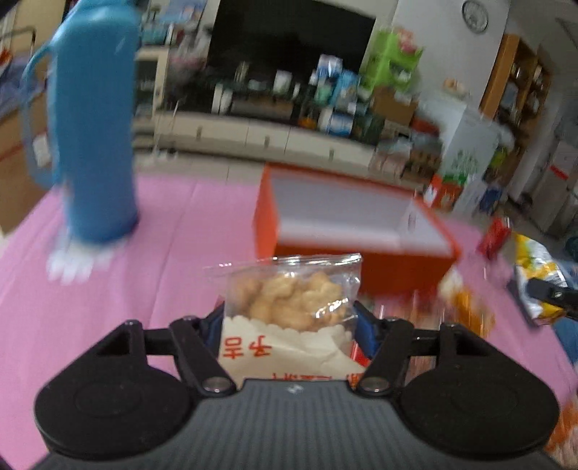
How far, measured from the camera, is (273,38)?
1.37 m

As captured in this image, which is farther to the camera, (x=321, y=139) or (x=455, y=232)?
(x=321, y=139)

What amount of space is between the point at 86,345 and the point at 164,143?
58.95 inches

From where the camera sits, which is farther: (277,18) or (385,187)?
(277,18)

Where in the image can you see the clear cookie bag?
(289, 304)

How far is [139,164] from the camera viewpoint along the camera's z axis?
1268mm

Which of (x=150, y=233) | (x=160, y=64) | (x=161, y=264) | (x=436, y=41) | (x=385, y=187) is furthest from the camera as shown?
(x=436, y=41)

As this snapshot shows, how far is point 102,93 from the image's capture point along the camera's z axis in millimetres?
216

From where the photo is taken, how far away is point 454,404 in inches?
1.83

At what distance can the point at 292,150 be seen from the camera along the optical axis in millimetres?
1580

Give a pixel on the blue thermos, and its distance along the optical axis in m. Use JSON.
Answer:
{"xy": [94, 145], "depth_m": 0.241}

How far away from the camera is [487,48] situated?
161.6 cm

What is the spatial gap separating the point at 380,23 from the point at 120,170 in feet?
7.58

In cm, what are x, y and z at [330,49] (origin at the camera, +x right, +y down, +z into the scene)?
(21.9, -126.9, 144.5)

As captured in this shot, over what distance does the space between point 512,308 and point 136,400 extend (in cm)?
66.3

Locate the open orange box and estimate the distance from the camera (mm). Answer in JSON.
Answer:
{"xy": [347, 224], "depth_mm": 490}

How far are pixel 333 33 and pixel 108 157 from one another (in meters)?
1.74

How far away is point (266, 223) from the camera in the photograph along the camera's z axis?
331 mm

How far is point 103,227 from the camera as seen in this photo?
11.94 inches

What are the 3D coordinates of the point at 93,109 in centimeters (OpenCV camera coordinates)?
(-23.7, -15.3, 21.6)
